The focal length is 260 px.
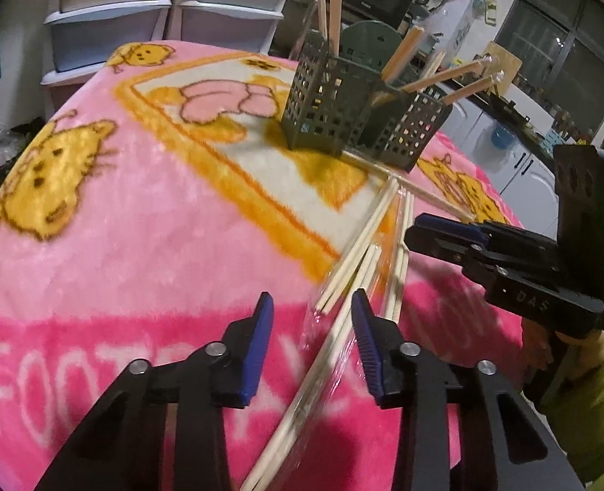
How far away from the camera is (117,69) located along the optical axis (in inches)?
11.33

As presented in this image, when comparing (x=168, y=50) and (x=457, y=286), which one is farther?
(x=168, y=50)

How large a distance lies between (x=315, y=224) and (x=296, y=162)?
0.265ft

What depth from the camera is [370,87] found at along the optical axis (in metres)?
0.220

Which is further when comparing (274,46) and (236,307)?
(274,46)

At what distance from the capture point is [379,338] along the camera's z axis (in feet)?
0.274

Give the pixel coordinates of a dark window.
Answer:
[565, 30]

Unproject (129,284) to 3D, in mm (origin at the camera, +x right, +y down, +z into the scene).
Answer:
(-95, 22, 122)

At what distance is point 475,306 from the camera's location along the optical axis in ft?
0.657

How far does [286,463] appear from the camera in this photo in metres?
0.091

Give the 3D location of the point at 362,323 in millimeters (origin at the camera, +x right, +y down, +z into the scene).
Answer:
(23, 30, 97)

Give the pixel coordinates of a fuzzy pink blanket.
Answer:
(146,239)

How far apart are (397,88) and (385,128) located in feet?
0.165

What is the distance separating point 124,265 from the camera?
127 mm

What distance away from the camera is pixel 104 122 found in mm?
197

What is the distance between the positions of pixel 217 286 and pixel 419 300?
0.475 ft

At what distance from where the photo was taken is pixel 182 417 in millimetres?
50

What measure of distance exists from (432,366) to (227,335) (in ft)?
0.226

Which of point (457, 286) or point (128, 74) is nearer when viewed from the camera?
point (457, 286)
